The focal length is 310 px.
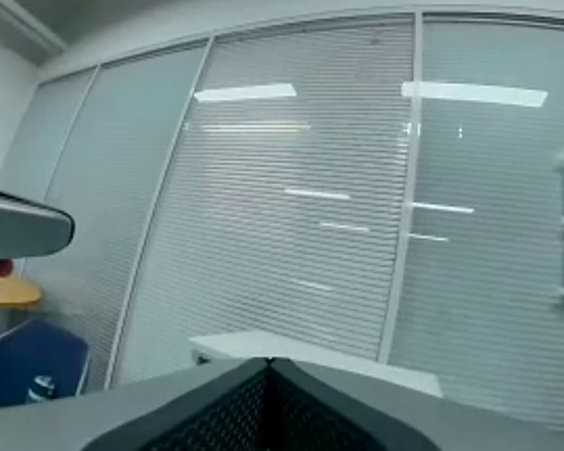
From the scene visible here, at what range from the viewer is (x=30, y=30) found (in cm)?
198.7

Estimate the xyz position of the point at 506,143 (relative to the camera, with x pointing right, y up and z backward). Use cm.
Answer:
(75.9, 26.9, -91.0)

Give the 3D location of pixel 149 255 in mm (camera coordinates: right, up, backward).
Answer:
(-579, -136, -1309)

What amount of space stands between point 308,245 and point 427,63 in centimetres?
84.8

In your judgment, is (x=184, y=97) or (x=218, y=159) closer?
(x=218, y=159)

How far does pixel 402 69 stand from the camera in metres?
1.11

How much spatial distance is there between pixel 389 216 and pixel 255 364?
973 millimetres

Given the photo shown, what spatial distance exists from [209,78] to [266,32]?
373mm

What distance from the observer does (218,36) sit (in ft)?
5.02

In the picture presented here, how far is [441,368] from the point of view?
2.744ft

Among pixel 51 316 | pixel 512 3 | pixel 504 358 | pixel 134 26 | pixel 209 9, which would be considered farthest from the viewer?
pixel 134 26

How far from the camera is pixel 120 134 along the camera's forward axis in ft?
5.31

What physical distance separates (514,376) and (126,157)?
187.1 cm

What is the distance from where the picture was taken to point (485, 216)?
35.06 inches

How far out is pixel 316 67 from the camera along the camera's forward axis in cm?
125.7

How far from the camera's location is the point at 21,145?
2149 mm

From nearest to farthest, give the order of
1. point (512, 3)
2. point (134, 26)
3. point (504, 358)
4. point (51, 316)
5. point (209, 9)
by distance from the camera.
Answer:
point (504, 358)
point (512, 3)
point (51, 316)
point (209, 9)
point (134, 26)

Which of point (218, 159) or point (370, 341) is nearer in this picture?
point (370, 341)

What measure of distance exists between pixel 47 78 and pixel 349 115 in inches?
113.57

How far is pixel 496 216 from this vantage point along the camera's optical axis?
0.88 metres

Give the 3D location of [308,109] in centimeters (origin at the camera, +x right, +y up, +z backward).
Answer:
(10.7, 46.8, -121.5)

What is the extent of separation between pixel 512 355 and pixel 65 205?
219.0 centimetres

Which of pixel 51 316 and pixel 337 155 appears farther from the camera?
pixel 51 316
